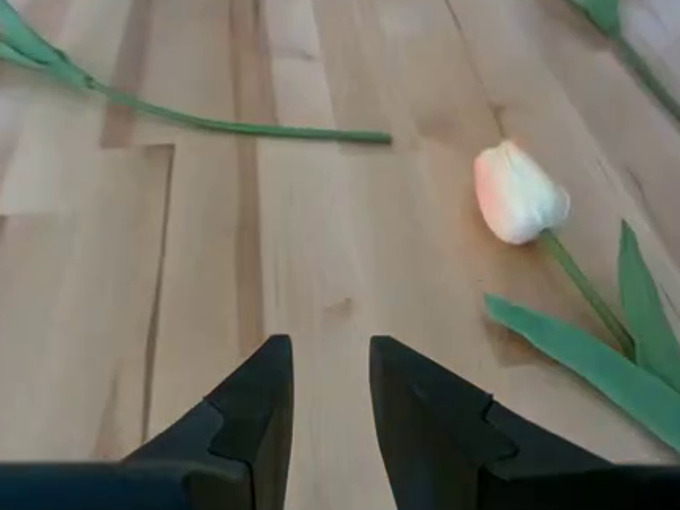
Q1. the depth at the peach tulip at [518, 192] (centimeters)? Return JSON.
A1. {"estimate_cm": 21.9}

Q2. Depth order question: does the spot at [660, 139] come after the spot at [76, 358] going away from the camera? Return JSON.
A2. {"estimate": true}

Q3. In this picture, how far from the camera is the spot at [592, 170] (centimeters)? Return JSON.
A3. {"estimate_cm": 26.8}

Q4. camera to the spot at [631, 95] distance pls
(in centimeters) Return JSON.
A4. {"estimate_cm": 30.8}

